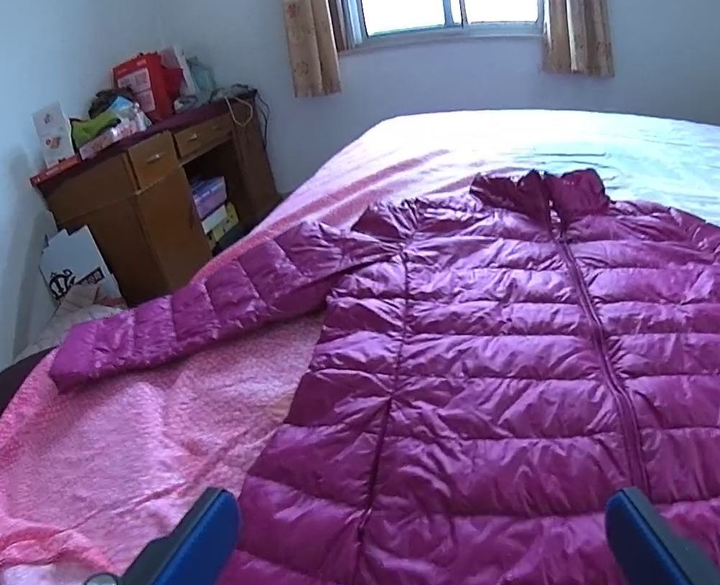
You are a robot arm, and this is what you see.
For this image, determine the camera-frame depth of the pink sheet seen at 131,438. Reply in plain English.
The camera is 27.9 cm from the pink sheet seen at 131,438.

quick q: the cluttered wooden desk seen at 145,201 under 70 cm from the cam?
No

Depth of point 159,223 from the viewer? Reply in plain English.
It's about 166.9 cm away.

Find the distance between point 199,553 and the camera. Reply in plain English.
8.0 cm, roughly.

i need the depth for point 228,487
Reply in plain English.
Somewhere near 23.8 cm.

